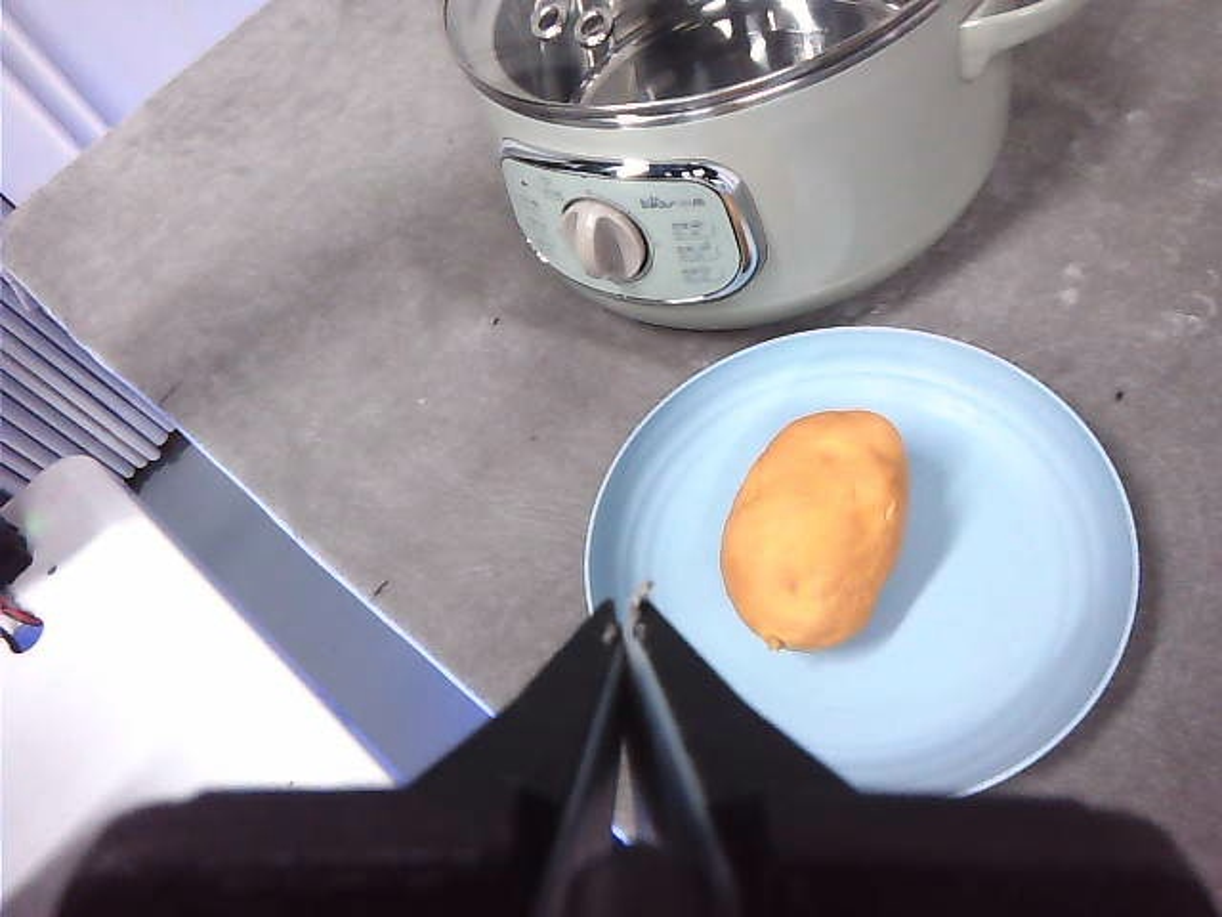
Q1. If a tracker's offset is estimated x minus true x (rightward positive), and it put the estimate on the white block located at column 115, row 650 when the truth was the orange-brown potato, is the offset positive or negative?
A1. Negative

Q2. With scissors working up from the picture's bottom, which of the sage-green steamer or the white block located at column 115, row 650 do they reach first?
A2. The white block

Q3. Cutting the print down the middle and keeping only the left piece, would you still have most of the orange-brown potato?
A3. No

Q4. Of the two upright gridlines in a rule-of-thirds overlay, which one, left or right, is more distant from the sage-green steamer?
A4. Left

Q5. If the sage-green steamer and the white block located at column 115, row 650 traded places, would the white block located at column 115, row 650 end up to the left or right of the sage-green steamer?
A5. Right

